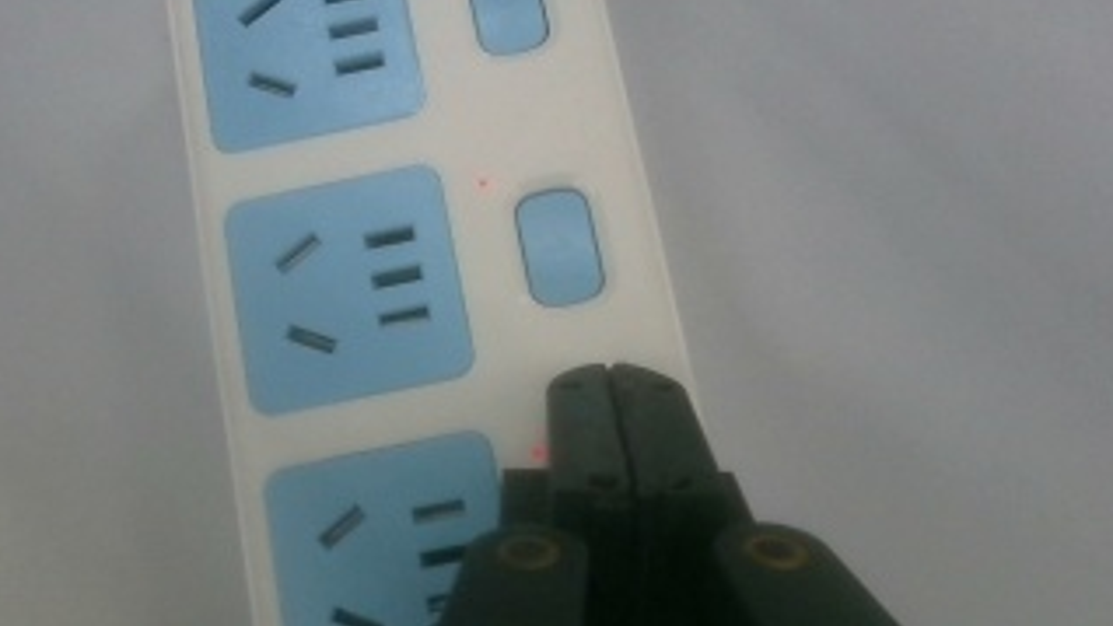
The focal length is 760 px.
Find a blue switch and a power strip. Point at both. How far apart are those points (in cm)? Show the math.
Blue switch: pixel (554, 222), depth ≈ 11.6 cm
Power strip: pixel (432, 239), depth ≈ 11.6 cm
Gap across the image ≈ 1.9 cm
Depth gap = 11.6 − 11.6 = 0.0 cm
Straight-line distance = √(gap across the image² + depth gap²) = √(1.9² + 0.0²) = 1.9 cm
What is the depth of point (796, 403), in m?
0.140
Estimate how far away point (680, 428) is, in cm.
8.4
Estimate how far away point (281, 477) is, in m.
0.112
